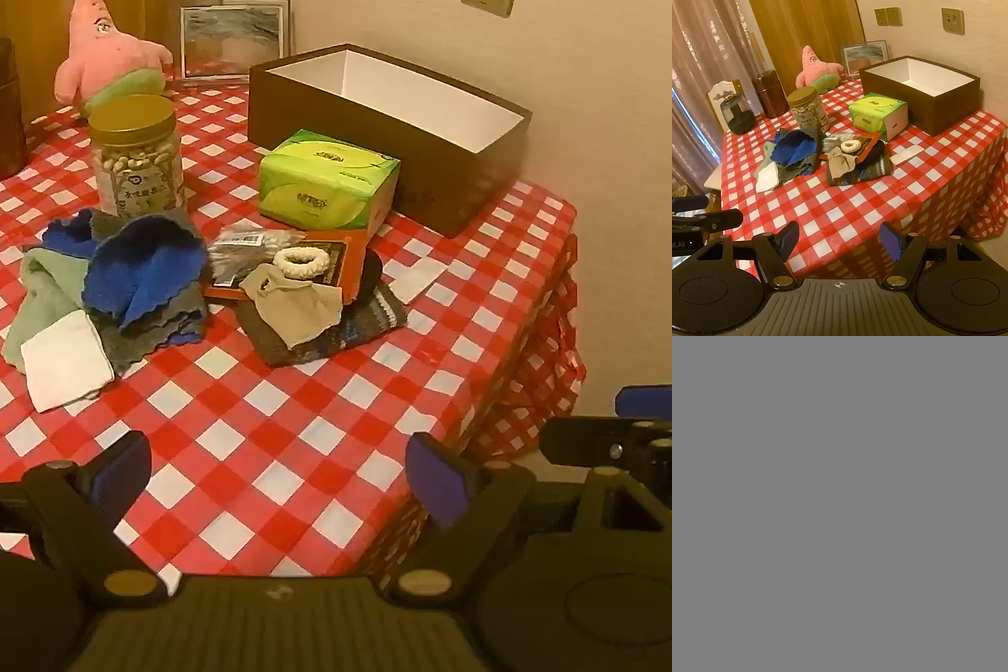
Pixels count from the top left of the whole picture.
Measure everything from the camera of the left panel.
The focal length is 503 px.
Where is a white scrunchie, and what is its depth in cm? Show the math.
Location: (303, 263)
Edges: (273, 263), (332, 263)
Apparent size = 332 - 273 = 59 px
Actual size ≈ 5.3 cm
Depth = focal length · actual size / apparent size = 503 · 5.3 / 59 = 45.2 cm
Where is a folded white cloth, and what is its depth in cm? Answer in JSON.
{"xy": [67, 359], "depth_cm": 38.9}
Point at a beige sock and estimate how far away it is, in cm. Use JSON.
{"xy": [295, 303], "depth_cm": 42.2}
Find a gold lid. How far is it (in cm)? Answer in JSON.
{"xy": [135, 119], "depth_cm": 46.2}
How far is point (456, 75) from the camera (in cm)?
70.7
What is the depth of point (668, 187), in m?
0.555
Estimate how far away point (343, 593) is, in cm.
5.8
